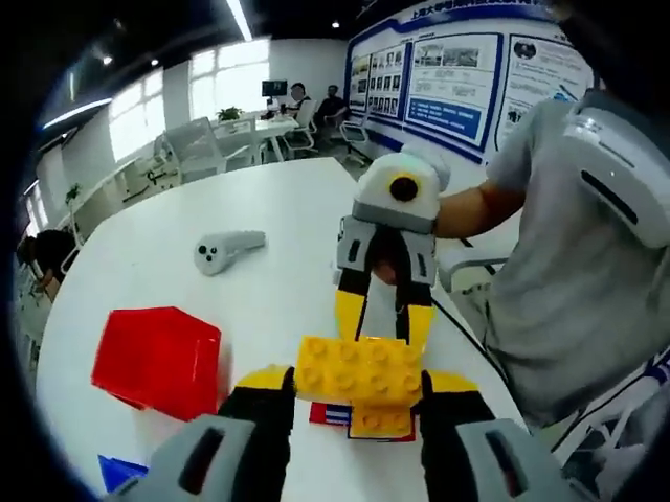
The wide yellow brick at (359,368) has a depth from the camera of 0.100 meters.
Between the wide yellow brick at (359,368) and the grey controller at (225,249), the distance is 0.317 meters.
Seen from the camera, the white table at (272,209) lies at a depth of 0.472 meters.
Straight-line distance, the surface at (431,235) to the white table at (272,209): 0.387 meters.
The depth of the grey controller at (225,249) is 0.322 meters.
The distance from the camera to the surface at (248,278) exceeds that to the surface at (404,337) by 0.169 meters.
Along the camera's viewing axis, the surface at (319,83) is 2.961 meters out.
